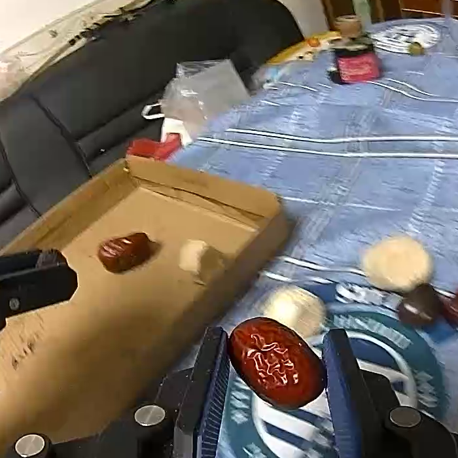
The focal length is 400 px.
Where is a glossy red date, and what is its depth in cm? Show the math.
Pixel: (276, 367)
Edges: (250, 387), (302, 338)
Size in the image = sqrt((302 - 250)^2 + (387 - 338)^2) = 71 px
True size: about 2.1 cm
Depth = focal length * true size / size in the image = 400 * 2.1 / 71 = 11.8 cm
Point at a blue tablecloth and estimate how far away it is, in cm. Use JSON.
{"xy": [409, 176], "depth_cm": 32.0}
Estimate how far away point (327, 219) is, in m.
0.31
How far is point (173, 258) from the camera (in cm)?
30.9
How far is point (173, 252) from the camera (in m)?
0.32
